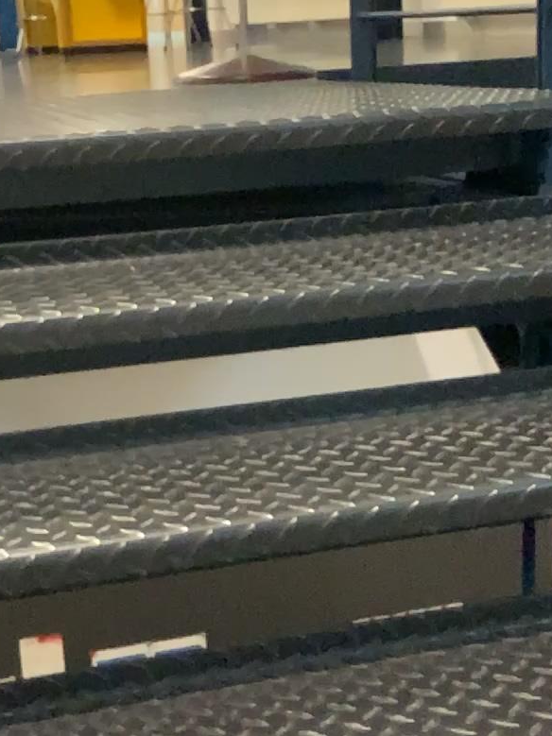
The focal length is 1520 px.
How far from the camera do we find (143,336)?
1.78 meters

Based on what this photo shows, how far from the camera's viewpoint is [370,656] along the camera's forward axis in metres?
1.54

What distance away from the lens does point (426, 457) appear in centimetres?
165

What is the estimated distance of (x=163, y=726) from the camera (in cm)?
142

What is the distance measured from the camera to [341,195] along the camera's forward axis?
2166mm

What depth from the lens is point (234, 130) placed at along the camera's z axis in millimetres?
2074

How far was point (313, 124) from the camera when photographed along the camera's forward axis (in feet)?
6.97

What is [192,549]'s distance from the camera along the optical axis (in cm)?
148

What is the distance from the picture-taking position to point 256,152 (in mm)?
2058
